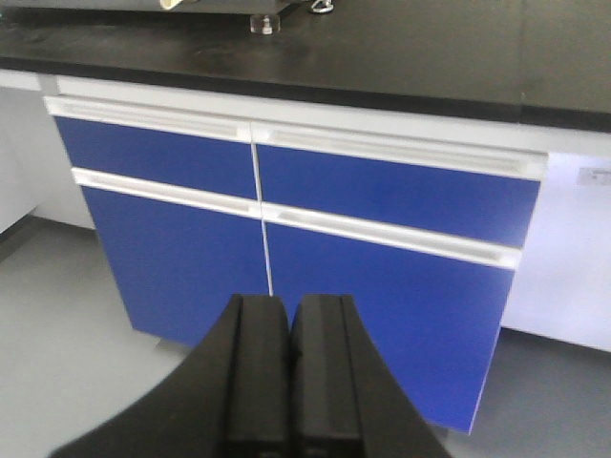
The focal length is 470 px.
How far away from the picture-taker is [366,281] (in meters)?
0.778

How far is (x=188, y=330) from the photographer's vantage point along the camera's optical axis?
1090 mm

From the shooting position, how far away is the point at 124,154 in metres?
0.829

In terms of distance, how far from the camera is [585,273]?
103.4cm

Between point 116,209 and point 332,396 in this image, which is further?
point 116,209

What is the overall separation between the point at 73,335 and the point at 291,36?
3.574ft

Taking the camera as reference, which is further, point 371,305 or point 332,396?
point 371,305

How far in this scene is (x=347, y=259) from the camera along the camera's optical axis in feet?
2.506

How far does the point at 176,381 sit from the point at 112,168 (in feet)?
2.785

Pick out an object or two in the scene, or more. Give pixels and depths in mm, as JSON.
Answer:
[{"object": "blue cabinet doors", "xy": [382, 200], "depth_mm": 677}]

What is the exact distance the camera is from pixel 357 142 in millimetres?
635

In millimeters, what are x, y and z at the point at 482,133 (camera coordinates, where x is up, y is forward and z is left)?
(89, 562, -223)

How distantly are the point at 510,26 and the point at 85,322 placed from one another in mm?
1321

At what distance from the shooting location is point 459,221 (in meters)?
0.650

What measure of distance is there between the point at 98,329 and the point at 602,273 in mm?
1300

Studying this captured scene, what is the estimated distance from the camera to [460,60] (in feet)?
2.085

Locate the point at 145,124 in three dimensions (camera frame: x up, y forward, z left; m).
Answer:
(0.135, 0.766, 0.241)
